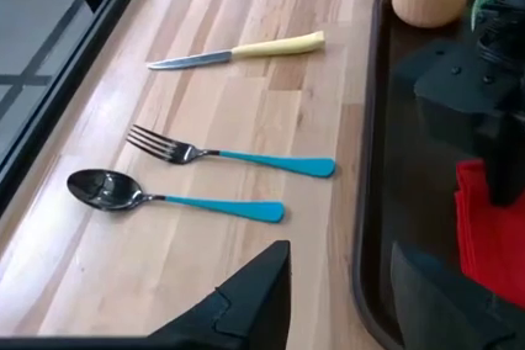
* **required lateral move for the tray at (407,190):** Right.
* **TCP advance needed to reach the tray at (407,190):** 0.224 m.
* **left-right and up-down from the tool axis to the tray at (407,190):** Right by 0.071 m, down by 0.058 m.
